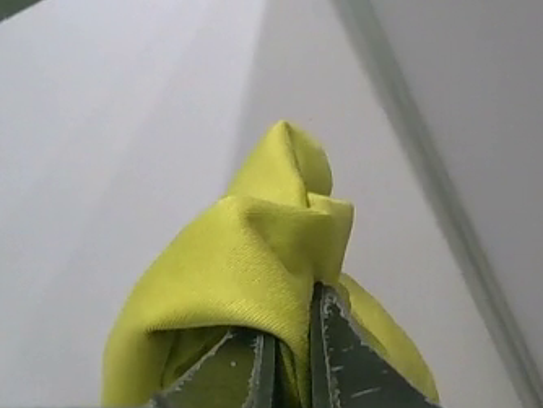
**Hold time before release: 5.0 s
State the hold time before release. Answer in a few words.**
5.0 s

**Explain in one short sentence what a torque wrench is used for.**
A torque wrench is used to tighten a bolt or nut to a specific torque.

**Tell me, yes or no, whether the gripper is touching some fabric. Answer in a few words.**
Yes, it is.

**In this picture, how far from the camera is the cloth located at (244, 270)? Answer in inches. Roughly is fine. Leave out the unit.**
5

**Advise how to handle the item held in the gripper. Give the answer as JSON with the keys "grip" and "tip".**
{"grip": "gentle but firm pinch", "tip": "move slowly so the fabric does not slip or snag"}

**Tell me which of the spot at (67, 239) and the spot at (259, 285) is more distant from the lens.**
spot at (67, 239)

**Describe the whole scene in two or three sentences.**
A gripper with dark, scuffed jaws holds a bunched-up yellow cloth. Behind it is a plain, pale grey-white background with a darker grey strip running diagonally down the right side.

